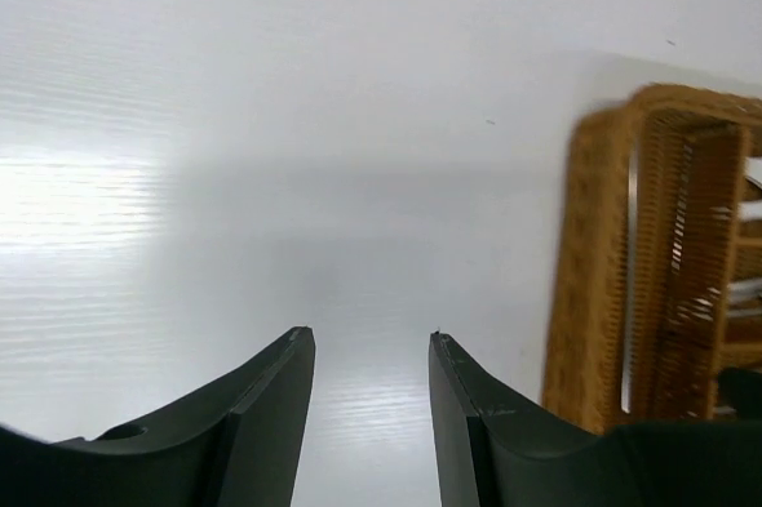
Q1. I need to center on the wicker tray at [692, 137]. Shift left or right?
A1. right

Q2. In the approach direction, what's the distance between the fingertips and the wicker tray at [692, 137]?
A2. roughly 10.6 in

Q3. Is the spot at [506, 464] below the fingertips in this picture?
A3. yes

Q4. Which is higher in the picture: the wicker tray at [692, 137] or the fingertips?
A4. the wicker tray at [692, 137]

